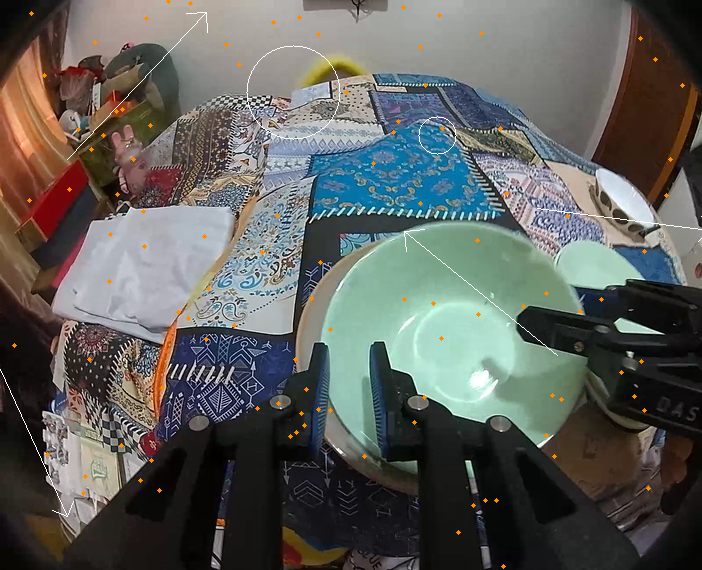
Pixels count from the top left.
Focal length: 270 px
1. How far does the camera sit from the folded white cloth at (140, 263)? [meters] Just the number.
0.400
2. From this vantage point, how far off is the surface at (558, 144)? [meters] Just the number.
0.508
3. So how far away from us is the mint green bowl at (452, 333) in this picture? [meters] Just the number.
0.150
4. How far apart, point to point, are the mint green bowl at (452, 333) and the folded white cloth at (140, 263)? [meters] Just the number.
0.533
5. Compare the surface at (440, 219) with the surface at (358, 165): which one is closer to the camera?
surface at (440, 219)
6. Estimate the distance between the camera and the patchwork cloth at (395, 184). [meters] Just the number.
0.301
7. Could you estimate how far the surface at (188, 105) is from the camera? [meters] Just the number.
1.081
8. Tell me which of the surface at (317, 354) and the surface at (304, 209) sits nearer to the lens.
surface at (317, 354)
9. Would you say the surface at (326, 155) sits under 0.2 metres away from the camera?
no
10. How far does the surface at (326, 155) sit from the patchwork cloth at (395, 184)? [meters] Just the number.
0.216
